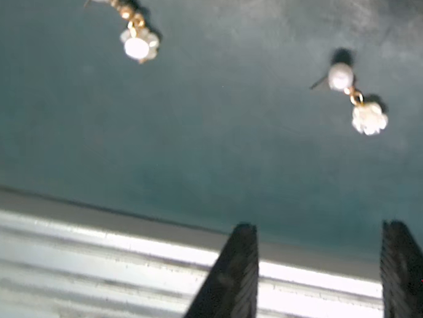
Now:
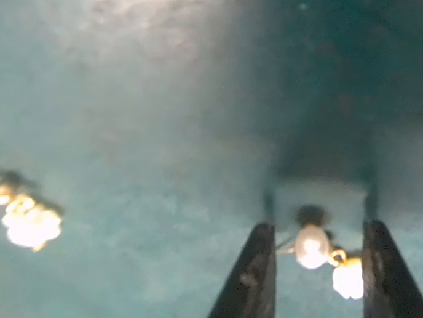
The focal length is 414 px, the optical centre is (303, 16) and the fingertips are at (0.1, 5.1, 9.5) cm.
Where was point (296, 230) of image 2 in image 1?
[329, 67]
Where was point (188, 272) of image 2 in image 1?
[242, 107]
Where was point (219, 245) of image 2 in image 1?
[269, 83]
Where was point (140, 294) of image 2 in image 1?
[202, 125]
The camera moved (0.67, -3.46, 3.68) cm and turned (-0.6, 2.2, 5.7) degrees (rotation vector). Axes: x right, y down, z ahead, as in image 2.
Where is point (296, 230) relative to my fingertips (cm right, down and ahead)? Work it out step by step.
Same point in image 1: (329, 67)
Lens distortion: small
With the camera's turn undone = (329, 67) rotated by (0.6, -2.2, -5.7) degrees = (318, 60)
Shift in y = 60 - 230 = -170 px
Pixels from centre = 60 - 16 = 44 px
Depth = (focal length * move down - pixels from centre * move ahead) / shift = (414 * (-3.46) - 44 * 3.68) / (-170) = (-1432.44 - 161.92) / (-170) = -1594.36 / (-170) = 9.4 cm
Right of the camera ≈ -0.2 cm
Down from the camera ≈ 4.5 cm
Offset = (right, down, depth) - fingertips = (-0.2, 4.5, 9.4) - (0.1, 5.1, 9.5) = (-0.3, -0.6, -0.1) cm
Between the fingers? yes
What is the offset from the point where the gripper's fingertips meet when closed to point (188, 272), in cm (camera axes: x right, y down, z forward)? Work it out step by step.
Same point in image 1: (242, 107)
Lens distortion: small
With the camera's turn undone = (242, 107) rotated by (0.6, -2.2, -5.7) degrees = (235, 109)
Shift in y = 109 - 272 = -163 px
Pixels from centre = 109 - 16 = 93 px
Depth = (focal length * move down - pixels from centre * move ahead) / shift = (414 * (-3.46) - 93 * 3.68) / (-163) = (-1432.44 - 342.24) / (-163) = -1774.68 / (-163) = 10.9 cm
Right of the camera ≈ -3.0 cm
Down from the camera ≈ 6.3 cm
Offset = (right, down, depth) - fingertips = (-3.0, 6.3, 10.9) - (0.1, 5.1, 9.5) = (-3.1, 1.2, 1.4) cm
Between the fingers? maybe
